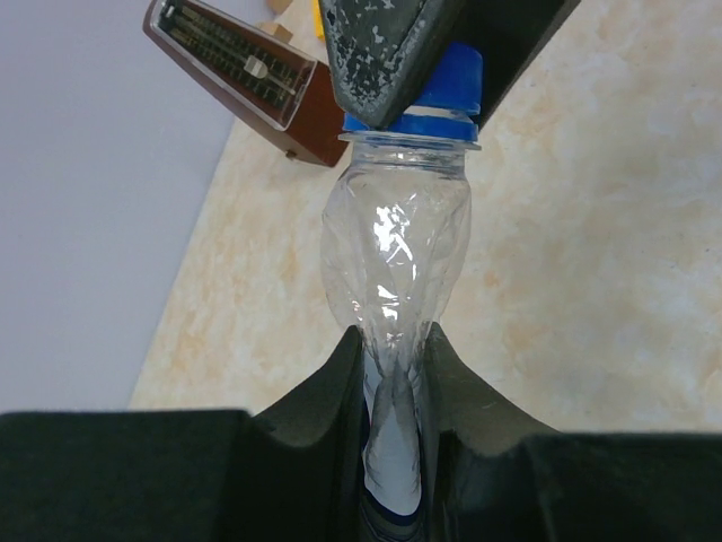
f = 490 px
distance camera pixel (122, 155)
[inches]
About 25.1 in
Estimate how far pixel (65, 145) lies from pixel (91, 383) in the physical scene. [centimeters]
About 30.0 cm
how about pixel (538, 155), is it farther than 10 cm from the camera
Yep
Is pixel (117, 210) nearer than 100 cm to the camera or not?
Yep
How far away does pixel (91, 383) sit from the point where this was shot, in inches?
About 25.7 in
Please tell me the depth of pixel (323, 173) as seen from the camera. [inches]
About 20.8 in
